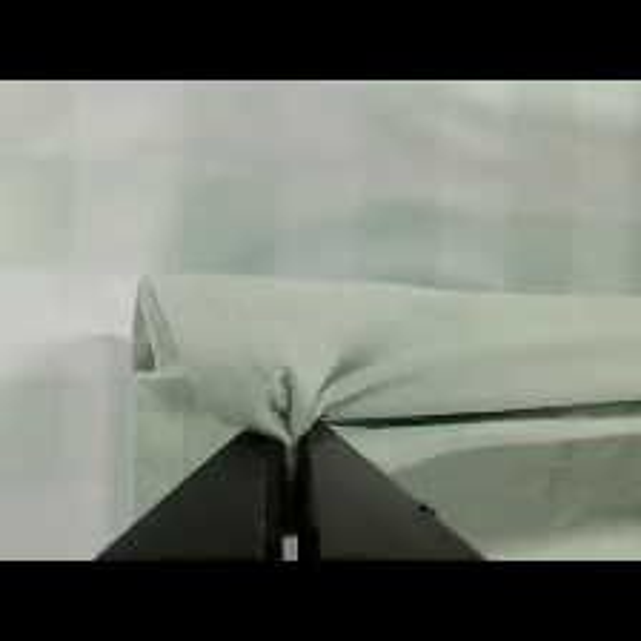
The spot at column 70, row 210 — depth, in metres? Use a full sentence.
In this image, the depth of the spot at column 70, row 210 is roughly 0.250 metres.
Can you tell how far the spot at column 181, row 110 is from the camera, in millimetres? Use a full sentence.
The range from the camera to the spot at column 181, row 110 is 265 millimetres.
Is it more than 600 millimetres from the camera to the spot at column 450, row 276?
Nope
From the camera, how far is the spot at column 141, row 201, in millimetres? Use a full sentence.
The camera is separated from the spot at column 141, row 201 by 259 millimetres.
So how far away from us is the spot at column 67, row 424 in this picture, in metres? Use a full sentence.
The distance from the camera to the spot at column 67, row 424 is 0.250 metres.
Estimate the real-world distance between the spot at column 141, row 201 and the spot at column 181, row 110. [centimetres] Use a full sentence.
Between the spot at column 141, row 201 and the spot at column 181, row 110, the distance is 3.9 centimetres.
